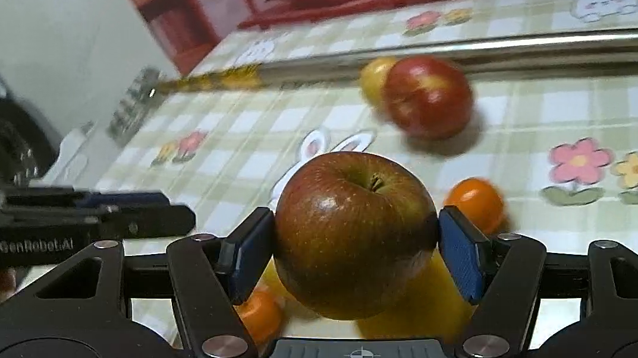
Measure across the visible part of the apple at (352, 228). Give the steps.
Actual size ≈ 5.2 cm
Endpoints: (297, 299), (402, 166)
Size in pixels = sqrt((402 - 297)^2 + (299 - 166)^2) = 169 px
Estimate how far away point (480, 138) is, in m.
0.328
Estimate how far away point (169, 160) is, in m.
0.516
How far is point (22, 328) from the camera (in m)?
0.049
